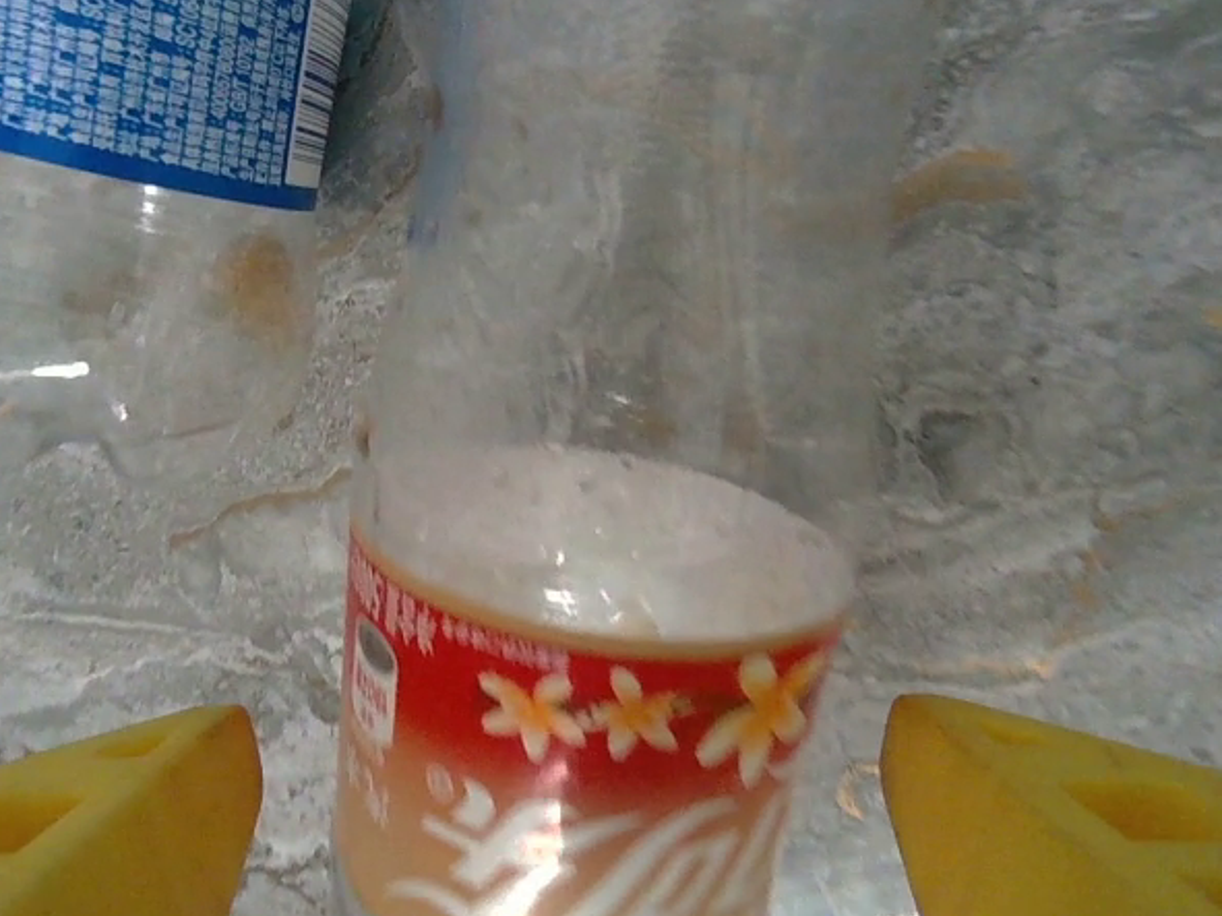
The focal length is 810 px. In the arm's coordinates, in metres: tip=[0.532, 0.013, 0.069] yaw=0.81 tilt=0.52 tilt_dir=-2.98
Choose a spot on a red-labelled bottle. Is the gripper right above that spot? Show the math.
Red-labelled bottle: pixel (592, 745)
Spot straight below the gripper: (572, 740)
Offset right in the picture: about 0.008 m
Offset up in the picture: about 0.008 m
Picture right, in the arm's axes = (cos(yaw), sin(yaw)) = (cos(0.81), sin(0.81)) = (0.689, 0.724)
Picture up, in the arm's axes = (-sin(yaw), cos(yaw)) = (-0.724, 0.689)
Move = offset right * picture right + offset up * picture up = 0.008 * (0.689, 0.724) + 0.008 * (-0.724, 0.689) = (0.000, 0.011) m
Goal = tip + move = (0.532, 0.013) + (0.000, 0.011) = (0.532, 0.024) m
Distance to move = sqrt(0.000^2 + 0.011^2) = 0.011 m
Lined up (within 0.02 m)? 0.011 < 0.02, so yes
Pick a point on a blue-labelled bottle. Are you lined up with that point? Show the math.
Blue-labelled bottle: pixel (127, 63)
Spot straight below the gripper: (572, 740)
Offset right in the picture: about -0.055 m
Offset up in the picture: about 0.081 m
Picture right, in the arm's axes = (cos(yaw), sin(yaw)) = (cos(0.81), sin(0.81)) = (0.689, 0.724)
Picture up, in the arm's axes = (-sin(yaw), cos(yaw)) = (-0.724, 0.689)
Move = offset right * picture right + offset up * picture up = -0.055 * (0.689, 0.724) + 0.081 * (-0.724, 0.689) = (-0.097, 0.016) m
Goal = tip + move = (0.532, 0.013) + (-0.097, 0.016) = (0.435, 0.029) m
Distance to move = sqrt((-0.097)^2 + 0.016^2) = 0.098 m
Lined up (within 0.02 m)? 0.098 >= 0.02, so no
